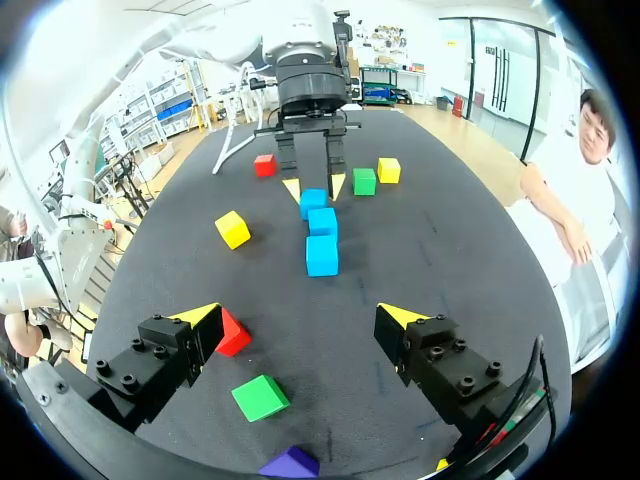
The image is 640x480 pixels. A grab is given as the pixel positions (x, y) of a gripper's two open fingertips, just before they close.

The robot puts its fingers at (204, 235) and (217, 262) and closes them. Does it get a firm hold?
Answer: No

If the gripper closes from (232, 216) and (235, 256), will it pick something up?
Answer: Yes

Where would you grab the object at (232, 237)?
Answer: [[217, 245], [251, 224]]

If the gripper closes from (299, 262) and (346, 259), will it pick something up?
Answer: Yes

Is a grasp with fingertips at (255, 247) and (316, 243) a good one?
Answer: No

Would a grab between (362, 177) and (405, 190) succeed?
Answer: No

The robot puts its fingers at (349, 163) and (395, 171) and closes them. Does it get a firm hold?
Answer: No

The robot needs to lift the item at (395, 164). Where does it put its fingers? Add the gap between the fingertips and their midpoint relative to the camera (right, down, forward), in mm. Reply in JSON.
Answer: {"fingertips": [[372, 174], [402, 175]], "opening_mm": 52, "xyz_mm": [132, -93, 315]}

